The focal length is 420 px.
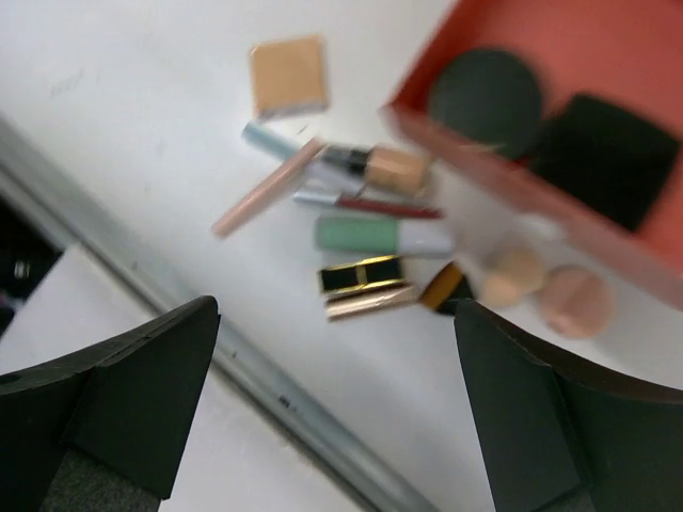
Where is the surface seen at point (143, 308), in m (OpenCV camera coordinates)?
(-0.198, 0.053, 0.398)

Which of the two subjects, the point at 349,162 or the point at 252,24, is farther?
the point at 252,24

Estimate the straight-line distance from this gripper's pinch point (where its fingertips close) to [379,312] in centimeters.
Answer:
23.4

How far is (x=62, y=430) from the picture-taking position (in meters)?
0.070

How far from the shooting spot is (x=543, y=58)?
0.227 metres

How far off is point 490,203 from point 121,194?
35.4cm

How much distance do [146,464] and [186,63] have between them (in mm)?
407

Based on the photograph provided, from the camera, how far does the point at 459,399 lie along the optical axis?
0.368m

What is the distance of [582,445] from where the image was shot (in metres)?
0.067

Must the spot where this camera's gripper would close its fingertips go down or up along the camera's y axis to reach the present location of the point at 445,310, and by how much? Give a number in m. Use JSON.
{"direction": "down", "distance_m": 0.030}

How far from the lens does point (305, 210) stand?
0.390 metres

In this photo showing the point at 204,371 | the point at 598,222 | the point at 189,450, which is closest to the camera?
the point at 204,371

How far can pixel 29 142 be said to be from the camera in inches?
16.74

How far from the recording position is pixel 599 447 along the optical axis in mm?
62

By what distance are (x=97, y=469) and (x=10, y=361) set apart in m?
0.445

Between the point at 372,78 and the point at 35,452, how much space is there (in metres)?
0.384

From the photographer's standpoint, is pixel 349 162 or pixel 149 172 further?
pixel 149 172

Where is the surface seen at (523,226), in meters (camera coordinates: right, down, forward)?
(0.152, -0.023, 0.369)

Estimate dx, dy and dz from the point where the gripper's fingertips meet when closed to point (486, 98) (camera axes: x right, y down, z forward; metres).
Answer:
(0.076, -0.099, 0.067)

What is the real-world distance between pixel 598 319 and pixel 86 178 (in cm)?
49.6

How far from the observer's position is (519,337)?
4.04 inches

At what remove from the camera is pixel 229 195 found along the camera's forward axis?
39.9 centimetres

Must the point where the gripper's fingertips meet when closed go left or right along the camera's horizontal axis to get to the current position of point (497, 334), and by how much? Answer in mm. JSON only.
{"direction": "right", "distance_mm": 43}

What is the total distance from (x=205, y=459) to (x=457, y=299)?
0.273 metres

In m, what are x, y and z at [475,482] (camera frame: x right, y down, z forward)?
(0.109, 0.202, 0.364)

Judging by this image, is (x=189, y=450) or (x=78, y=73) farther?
(x=78, y=73)

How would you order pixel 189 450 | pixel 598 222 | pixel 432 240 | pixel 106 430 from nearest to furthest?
pixel 106 430 → pixel 598 222 → pixel 432 240 → pixel 189 450
